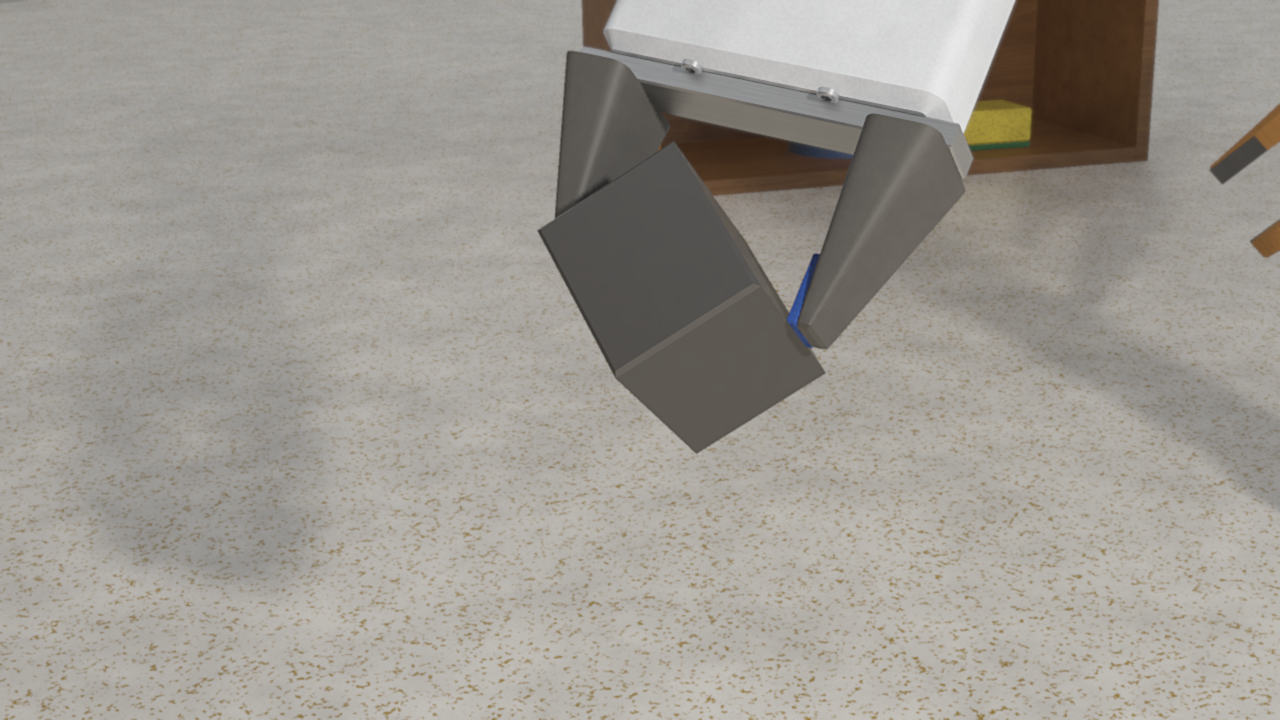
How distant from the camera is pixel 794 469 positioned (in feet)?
2.913

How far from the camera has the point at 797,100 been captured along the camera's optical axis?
373mm

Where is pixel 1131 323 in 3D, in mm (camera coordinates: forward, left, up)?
(1143, -331, 25)

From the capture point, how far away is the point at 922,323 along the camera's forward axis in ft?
3.779

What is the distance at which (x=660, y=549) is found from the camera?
790mm

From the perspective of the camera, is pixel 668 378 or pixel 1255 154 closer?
pixel 668 378

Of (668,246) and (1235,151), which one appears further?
(1235,151)

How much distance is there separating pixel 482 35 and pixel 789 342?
2.689m

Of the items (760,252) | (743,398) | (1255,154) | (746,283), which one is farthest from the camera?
(760,252)

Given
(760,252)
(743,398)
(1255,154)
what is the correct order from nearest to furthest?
(743,398), (1255,154), (760,252)

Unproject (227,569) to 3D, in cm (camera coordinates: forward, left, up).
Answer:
(77.7, 18.9, -9.6)

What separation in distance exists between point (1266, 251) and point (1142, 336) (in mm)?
224

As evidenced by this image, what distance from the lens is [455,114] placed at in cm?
209.6

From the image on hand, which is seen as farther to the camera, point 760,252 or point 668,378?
point 760,252

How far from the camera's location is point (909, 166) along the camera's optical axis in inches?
13.78

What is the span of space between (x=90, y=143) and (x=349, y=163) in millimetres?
359

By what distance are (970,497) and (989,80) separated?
3.629 feet

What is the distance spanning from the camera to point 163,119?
2.099 m

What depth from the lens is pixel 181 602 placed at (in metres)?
0.744

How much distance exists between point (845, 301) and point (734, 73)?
6.0cm

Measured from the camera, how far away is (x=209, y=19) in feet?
10.999

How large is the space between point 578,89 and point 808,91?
0.173 ft

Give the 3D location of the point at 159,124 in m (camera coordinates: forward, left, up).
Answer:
(2.061, 0.584, 0.286)
